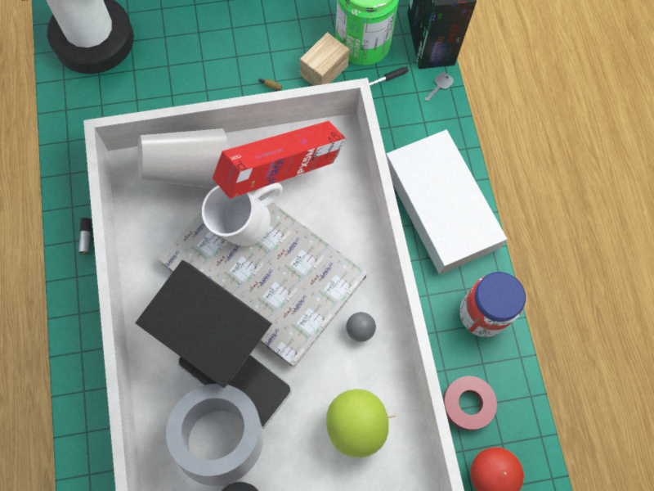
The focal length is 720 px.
* **dist the cup at 181,157 to the ball at 360,326 (centimeters):** 33
* **camera depth of the spot at pixel 109,264 (centimeters):** 94
* **the ball at 360,326 distance to camera (centimeters):** 94
* **the cup at 181,157 distance to camera (centimeters):** 96
* **nearest pick (the spot at pixel 329,197, the spot at pixel 225,180):** spot at pixel 225,180
